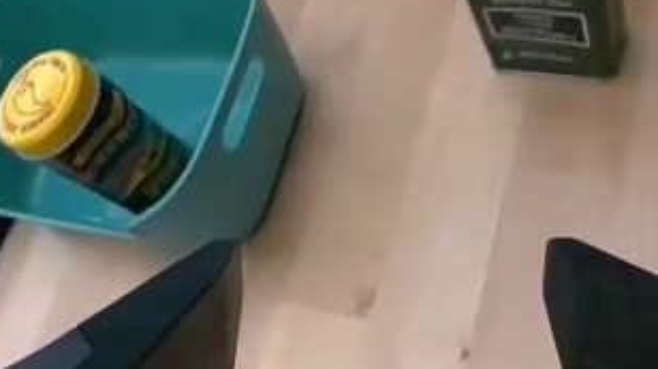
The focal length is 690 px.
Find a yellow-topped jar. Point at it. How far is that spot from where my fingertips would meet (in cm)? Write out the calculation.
Where the fingertips would meet: pixel (385, 279), depth: about 11.0 cm
Yellow-topped jar: pixel (75, 129), depth: about 29.1 cm
Ahead = object depth - fingertip depth = 29.1 - 11.0 = 18.1 cm
Right of the fingertips: about -11.4 cm
Down from the fingertips: about -3.1 cm
Distance = sqrt(ahead^2 + right^2 + down^2) = sqrt(18.1^2 + (-11.4)^2 + (-3.1)^2) = 21.6 cm
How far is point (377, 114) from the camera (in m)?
0.353
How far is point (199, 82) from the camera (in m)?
0.414
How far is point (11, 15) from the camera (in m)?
0.417
